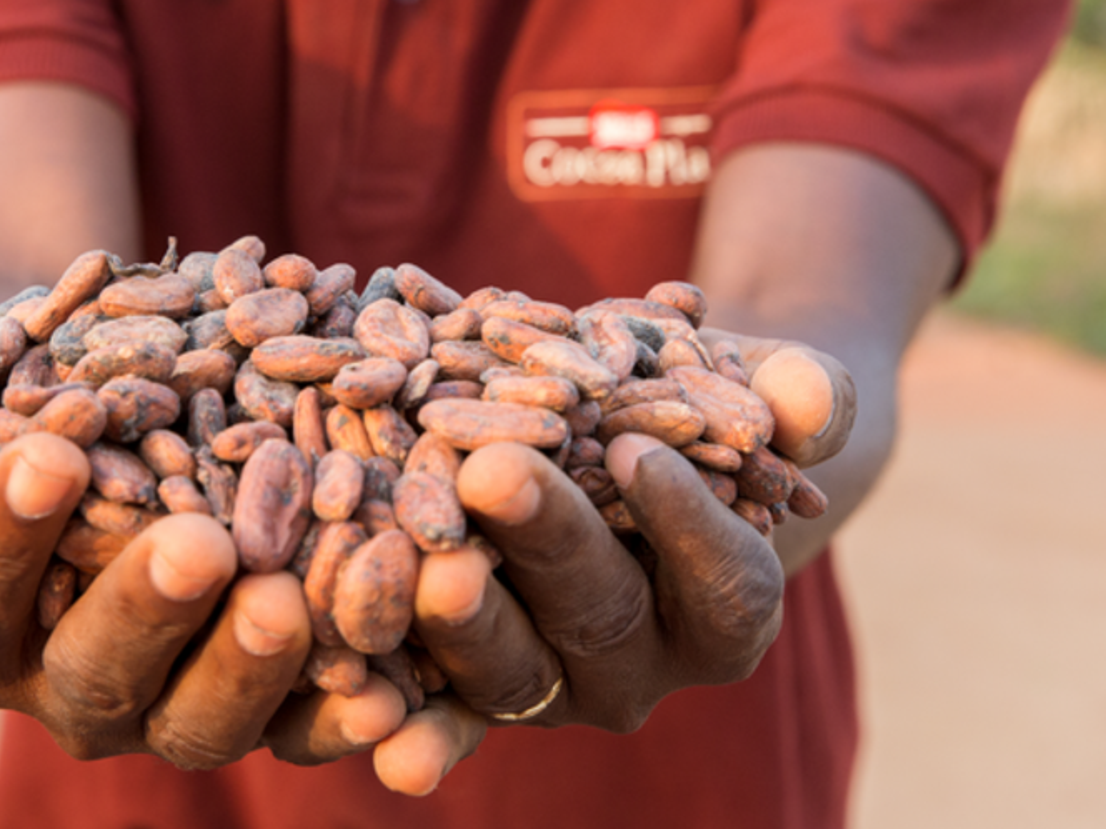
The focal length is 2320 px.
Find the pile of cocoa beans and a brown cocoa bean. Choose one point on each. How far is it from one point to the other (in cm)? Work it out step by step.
Pile of cocoa beans: pixel (343, 423), depth ≈ 49.4 cm
Brown cocoa bean: pixel (492, 423), depth ≈ 47.7 cm
Difference across the image ≈ 3.1 cm
Depth difference = 49.4 − 47.7 = 1.7 cm
Total distance = √(difference across the image² + depth difference²) = √(3.1² + 1.7²) = 3.5 cm
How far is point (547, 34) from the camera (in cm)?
70.6
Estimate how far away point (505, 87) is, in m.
0.71
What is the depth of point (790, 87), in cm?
64.3
